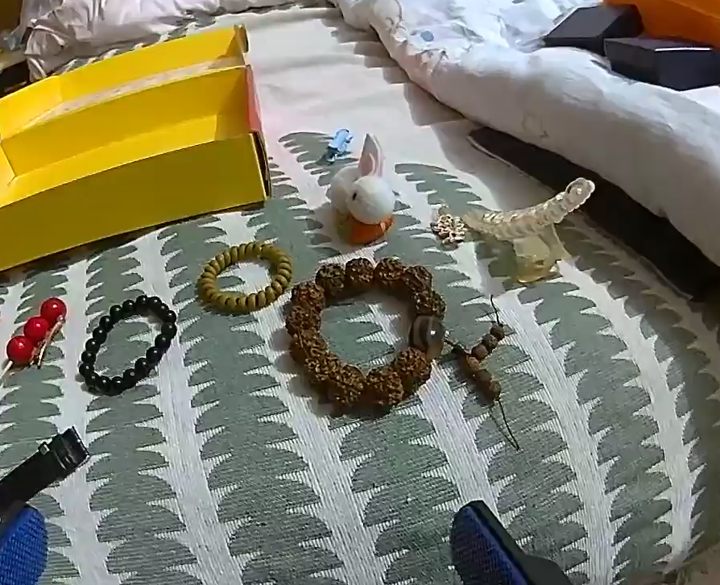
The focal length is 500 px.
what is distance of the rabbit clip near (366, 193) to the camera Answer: 301 millimeters
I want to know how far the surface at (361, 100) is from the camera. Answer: 529 millimeters
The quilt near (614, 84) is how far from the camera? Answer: 314 millimeters
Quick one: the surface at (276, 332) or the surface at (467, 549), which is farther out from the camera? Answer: the surface at (276, 332)
